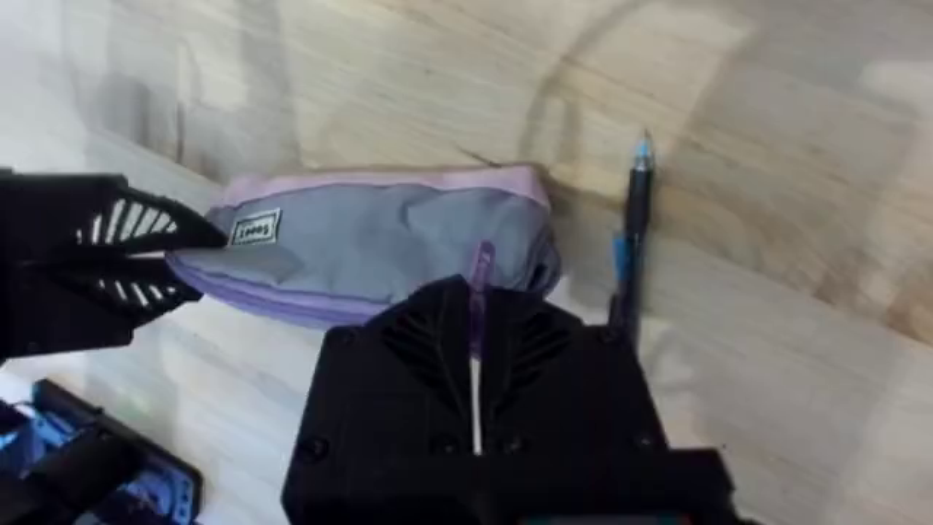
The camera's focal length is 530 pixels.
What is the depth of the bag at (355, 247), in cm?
27.8
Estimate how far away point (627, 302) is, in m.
0.29
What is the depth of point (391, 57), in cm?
30.0
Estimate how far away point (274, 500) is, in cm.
46.9
